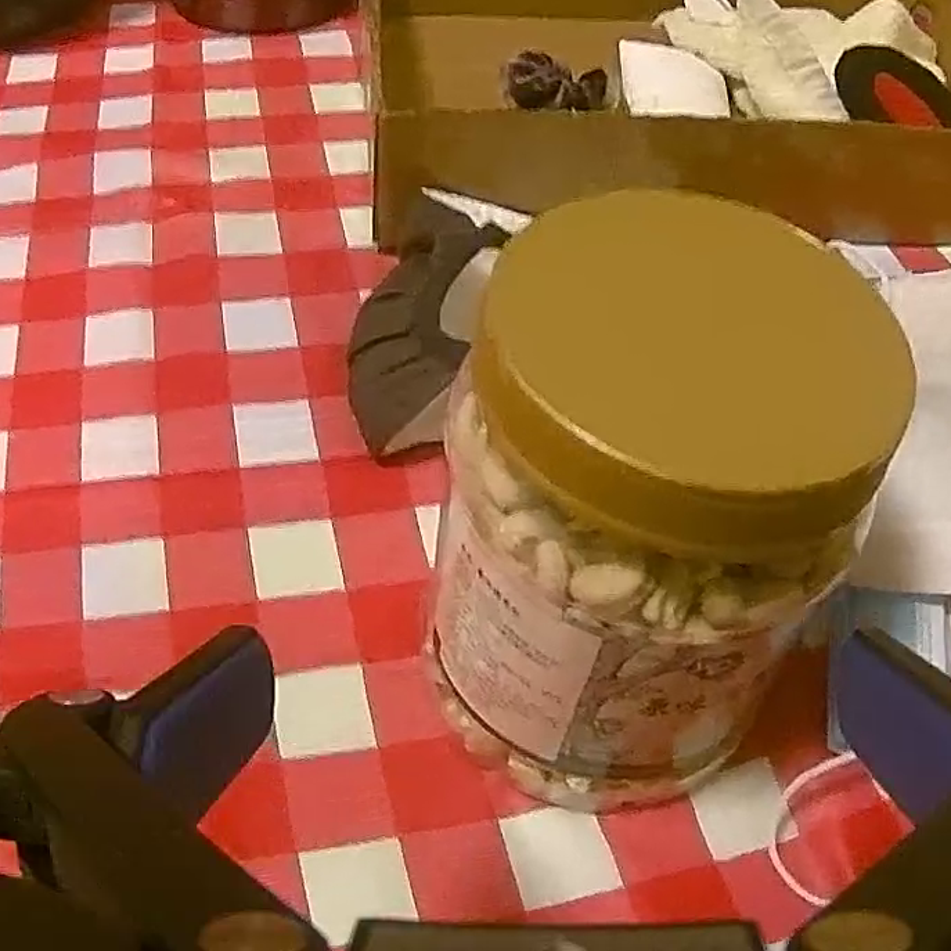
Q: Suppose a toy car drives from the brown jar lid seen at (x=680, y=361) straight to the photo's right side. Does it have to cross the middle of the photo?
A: no
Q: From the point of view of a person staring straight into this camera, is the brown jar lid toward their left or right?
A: left
